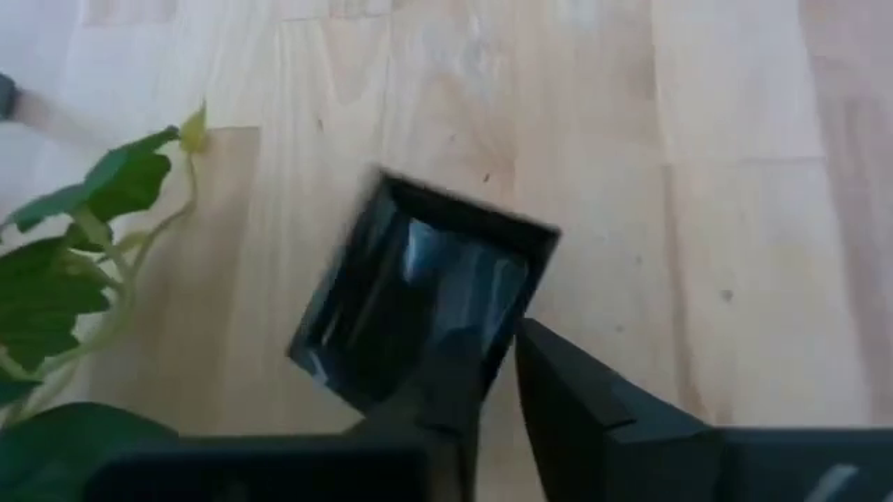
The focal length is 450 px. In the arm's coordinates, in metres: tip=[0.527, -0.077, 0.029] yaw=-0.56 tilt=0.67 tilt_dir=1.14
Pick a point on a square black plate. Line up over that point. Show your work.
Square black plate: at (417, 301)
Where the gripper would land: (491, 334)
Gap right in the picture ~ -0.022 m
Gap up in the picture ~ 0.013 m
Picture right, in the arm's axes = (cos(yaw), sin(yaw)) = (cos(-0.56), sin(-0.56)) = (0.847, -0.531)
Picture up, in the arm's axes = (-sin(yaw), cos(yaw)) = (0.531, 0.847)
Move = gap right * picture right + gap up * picture up = -0.022 * (0.847, -0.531) + 0.013 * (0.531, 0.847) = (-0.012, 0.023) m
Goal = tip + move = (0.527, -0.077) + (-0.012, 0.023) = (0.515, -0.054) m
Distance to move = sqrt((-0.012)**2 + 0.023**2) = 0.026 m
Already lined up (within 0.02 m)? 0.026 >= 0.02, so no
